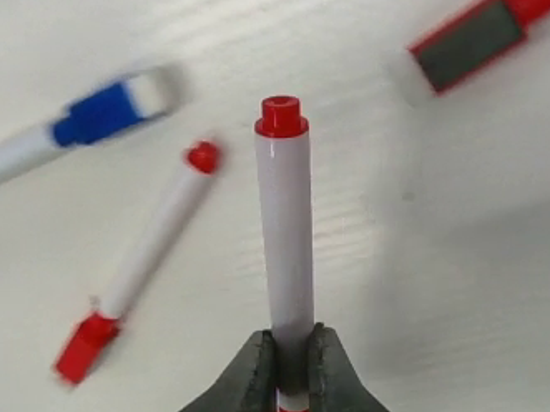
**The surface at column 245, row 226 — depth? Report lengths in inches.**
Around 7.6 inches

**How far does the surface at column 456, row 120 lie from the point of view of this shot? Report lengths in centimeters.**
Around 16.0 centimeters

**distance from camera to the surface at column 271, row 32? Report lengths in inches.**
Around 6.7 inches

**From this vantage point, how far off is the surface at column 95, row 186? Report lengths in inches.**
Around 8.2 inches

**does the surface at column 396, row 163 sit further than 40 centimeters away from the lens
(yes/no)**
No

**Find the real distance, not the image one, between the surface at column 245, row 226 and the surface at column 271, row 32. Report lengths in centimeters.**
Around 5.5 centimeters

